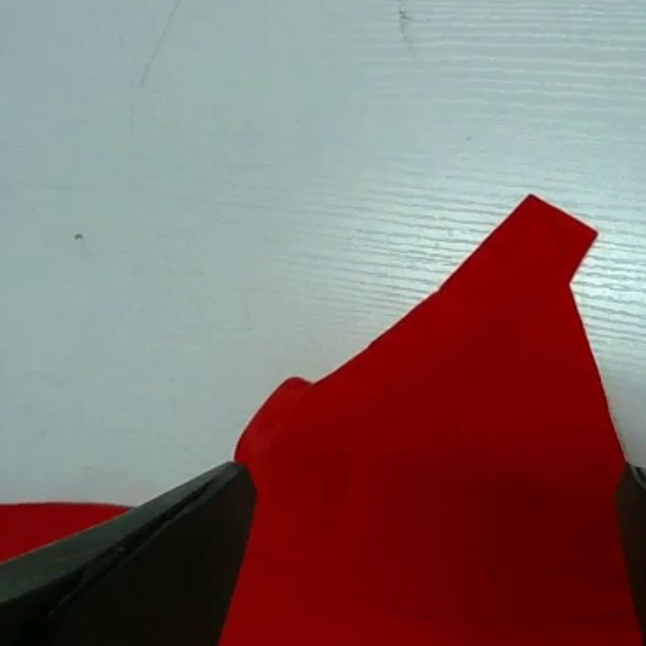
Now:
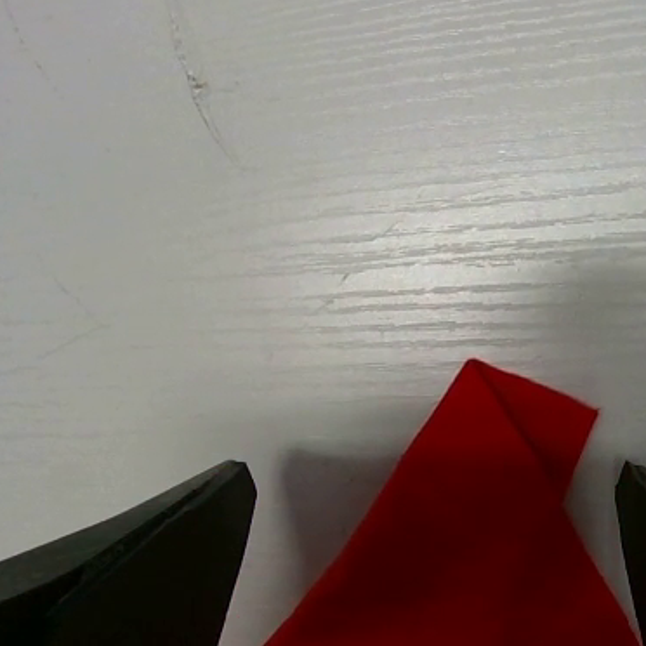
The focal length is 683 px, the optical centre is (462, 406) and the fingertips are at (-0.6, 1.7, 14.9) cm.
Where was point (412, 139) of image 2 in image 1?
[523, 66]
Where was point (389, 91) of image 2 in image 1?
[514, 37]
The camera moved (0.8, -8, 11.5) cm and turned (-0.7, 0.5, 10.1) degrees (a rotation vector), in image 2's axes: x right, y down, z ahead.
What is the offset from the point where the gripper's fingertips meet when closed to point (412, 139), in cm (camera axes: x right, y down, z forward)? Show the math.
In image 1: (523, 66)
Lens distortion: small
Corrected for the turn = (523, 66) rotated by (0.7, -0.5, -10.1) degrees = (456, 51)
Parallax in y = 51 - 139 = -88 px
Pixels from centre = 51 - 406 = -355 px
Depth = (focal length × move down - pixels from centre × move ahead) / parallax = (683 × (-8) - (-355) × 11.5) / (-88) = (-5464 - (-4082.5)) / (-88) = -1381.5 / (-88) = 15.7 cm
Right of the camera = (x - centre x) × depth / focal length = (412 - 462) × 15.7 / 683 = -1.1 cm
Down from the camera = (y - centre y) × depth / focal length = (139 - 406) × 15.7 / 683 = -6.1 cm
From the fingertips = (right, down, depth) - fingertips = (-1.1, -6.1, 15.7) - (-0.6, 1.7, 14.9) = (-0.5, -7.8, 0.8) cm
Between the fingers? no
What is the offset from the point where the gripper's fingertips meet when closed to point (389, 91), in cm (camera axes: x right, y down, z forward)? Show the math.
In image 1: (514, 37)
Lens distortion: too large to triangulate
Depth ≈ 14.9 cm
Right of the camera = (x - centre x) × depth / focal length = (389 - 462) × 14.9 / 683 = -1.6 cm
Down from the camera = (y - centre y) × depth / focal length = (91 - 406) × 14.9 / 683 = -6.9 cm
From the fingertips = (right, down, depth) - fingertips = (-1.6, -6.9, 14.9) - (-0.6, 1.7, 14.9) = (-1.0, -8.6, 0.0) cm
Between the fingers? no
